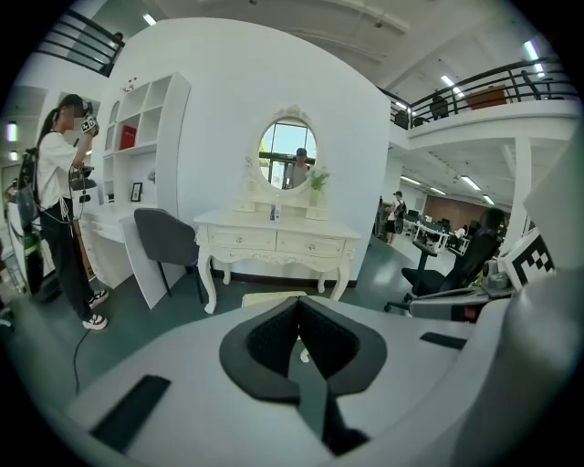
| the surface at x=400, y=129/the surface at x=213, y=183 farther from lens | surface at x=400, y=129 |
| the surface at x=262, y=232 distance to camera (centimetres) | 73.5 |
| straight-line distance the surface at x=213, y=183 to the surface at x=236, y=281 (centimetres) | 94.3 |
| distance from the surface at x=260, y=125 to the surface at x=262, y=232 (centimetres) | 82.5 |
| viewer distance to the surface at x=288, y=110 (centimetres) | 84.6 |
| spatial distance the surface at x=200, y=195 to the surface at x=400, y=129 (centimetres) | 425.6 |
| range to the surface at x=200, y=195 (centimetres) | 101.1 |
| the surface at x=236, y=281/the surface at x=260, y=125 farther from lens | surface at x=236, y=281 |
